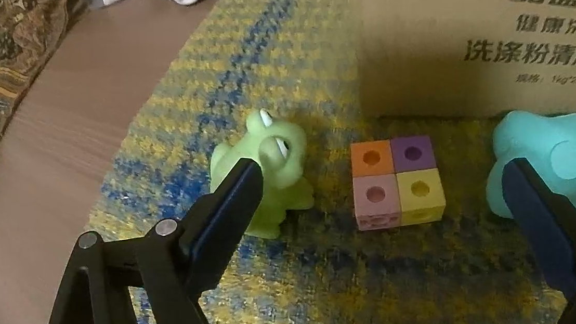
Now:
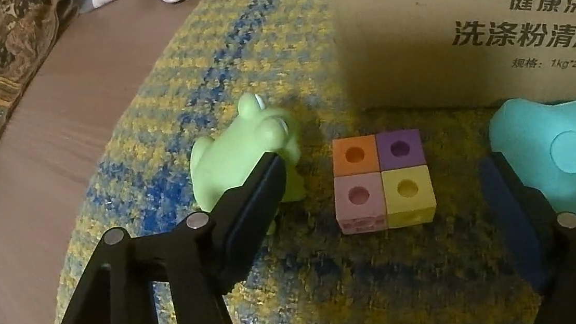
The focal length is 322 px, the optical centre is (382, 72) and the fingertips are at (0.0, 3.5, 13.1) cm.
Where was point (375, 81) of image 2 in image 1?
[388, 91]
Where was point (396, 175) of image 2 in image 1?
[410, 177]
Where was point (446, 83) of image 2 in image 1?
[454, 95]
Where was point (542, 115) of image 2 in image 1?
[543, 126]
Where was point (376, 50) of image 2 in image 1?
[393, 63]
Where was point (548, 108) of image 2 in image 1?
[547, 120]
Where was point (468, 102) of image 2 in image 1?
[474, 113]
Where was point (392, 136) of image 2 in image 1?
[406, 142]
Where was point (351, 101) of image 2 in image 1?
[364, 109]
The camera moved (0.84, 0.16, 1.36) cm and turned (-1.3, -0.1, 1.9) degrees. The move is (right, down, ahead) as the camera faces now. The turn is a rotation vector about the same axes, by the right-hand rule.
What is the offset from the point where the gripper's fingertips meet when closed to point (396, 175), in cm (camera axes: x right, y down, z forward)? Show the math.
Match in image 1: (410, 177)
Lens distortion: small
Corrected for the turn = (410, 177) rotated by (1.3, 0.1, -1.9) degrees = (414, 168)
Parallax in x = 414 − 396 = 18 px
Pixels from centre = 414 − 382 = 32 px
Depth = (focal length × move right − pixels from centre × move ahead) / parallax = (322 × 0.84 − 32 × 1.36) / 18 = (270.48 − 43.52) / 18 = 226.96 / 18 = 12.6 cm
Right of the camera ≈ 0.6 cm
Down from the camera ≈ 4.2 cm
Offset = (right, down, depth) − fingertips = (0.6, 4.2, 12.6) − (0.0, 3.5, 13.1) = (0.6, 0.7, -0.5) cm
Is that point where the fingertips would close? yes
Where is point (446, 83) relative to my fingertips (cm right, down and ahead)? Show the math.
Match in image 1: (454, 95)
Lens distortion: too large to triangulate
Depth ≈ 15.5 cm
Right of the camera = (x − centre x) × depth / focal length = (446 − 382) × 15.5 / 322 = 3.1 cm
Down from the camera = (y − centre y) × depth / focal length = (83 − 72) × 15.5 / 322 = 0.5 cm
Offset = (right, down, depth) − fingertips = (3.1, 0.5, 15.5) − (0.0, 3.5, 13.1) = (3.1, -3.0, 2.4) cm
Is that point where the fingertips would close? no
